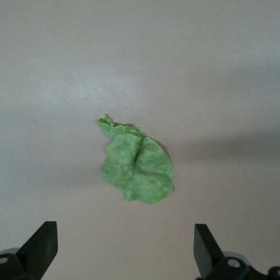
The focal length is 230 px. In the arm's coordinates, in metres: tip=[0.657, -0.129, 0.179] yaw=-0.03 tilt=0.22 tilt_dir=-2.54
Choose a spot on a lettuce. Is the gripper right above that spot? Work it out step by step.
Lettuce: pixel (137, 166)
Spot straight below the gripper: (155, 163)
Gap right in the picture ≈ -0.027 m
Gap up in the picture ≈ -0.004 m
Picture right, in the arm's axes = (cos(yaw), sin(yaw)) = (cos(-0.03), sin(-0.03)) = (1.000, -0.030)
Picture up, in the arm's axes = (-sin(yaw), cos(yaw)) = (0.030, 1.000)
Move = gap right × picture right + gap up × picture up = -0.027 × (1.000, -0.030) + (-0.004) × (0.030, 1.000) = (-0.027, -0.003) m
Goal = tip + move = (0.657, -0.129) + (-0.027, -0.003) = (0.630, -0.132) m
Length of the move = √((-0.027)² + (-0.003)²) = 0.027 m
Lined up (within 0.02 m)? 0.027 ≥ 0.02, so no
